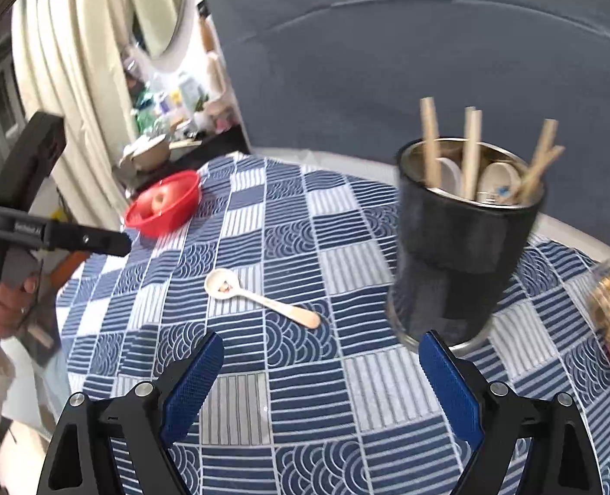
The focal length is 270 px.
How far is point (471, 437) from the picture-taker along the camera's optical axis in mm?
52

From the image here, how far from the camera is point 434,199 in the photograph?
12.7 cm

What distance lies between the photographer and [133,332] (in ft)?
0.982

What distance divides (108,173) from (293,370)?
1.122 meters

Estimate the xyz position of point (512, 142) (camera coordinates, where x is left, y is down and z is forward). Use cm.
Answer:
(-29.0, -15.6, 27.2)

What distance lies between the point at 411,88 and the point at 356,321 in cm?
34.9

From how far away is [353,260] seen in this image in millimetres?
318

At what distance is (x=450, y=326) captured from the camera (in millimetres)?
180

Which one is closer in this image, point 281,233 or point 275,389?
point 275,389

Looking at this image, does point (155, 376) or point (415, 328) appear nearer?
point (415, 328)

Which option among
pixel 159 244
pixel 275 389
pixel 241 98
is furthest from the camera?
pixel 241 98

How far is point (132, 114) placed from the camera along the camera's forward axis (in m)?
0.877

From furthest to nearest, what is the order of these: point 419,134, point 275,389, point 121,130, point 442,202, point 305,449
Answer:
1. point 121,130
2. point 419,134
3. point 275,389
4. point 305,449
5. point 442,202

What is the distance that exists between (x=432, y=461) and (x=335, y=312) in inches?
6.95

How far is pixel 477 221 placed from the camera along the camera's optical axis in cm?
11.6

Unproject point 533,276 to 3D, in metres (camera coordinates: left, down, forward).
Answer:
(-0.277, 0.032, 0.234)

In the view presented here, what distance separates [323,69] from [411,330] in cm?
45.4

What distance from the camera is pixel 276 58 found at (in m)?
0.459

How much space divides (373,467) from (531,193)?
0.227m

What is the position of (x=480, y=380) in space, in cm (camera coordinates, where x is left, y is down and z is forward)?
(-5.7, 4.3, 6.5)

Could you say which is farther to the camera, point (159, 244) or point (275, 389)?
point (159, 244)

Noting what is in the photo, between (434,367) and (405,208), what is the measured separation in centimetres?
9.8

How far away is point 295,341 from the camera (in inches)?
9.95
